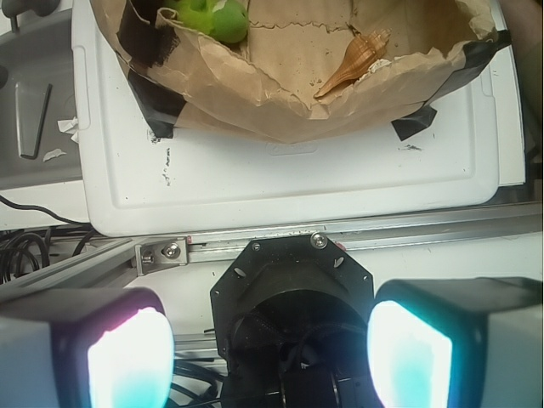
Comparing how far the metal rail at (357,234) and the green plush at (209,17) are from the camera, the farther is the metal rail.
The shell at (357,58) lies at roughly 250mm from the camera.
The spot at (381,210) sits 279mm from the camera.
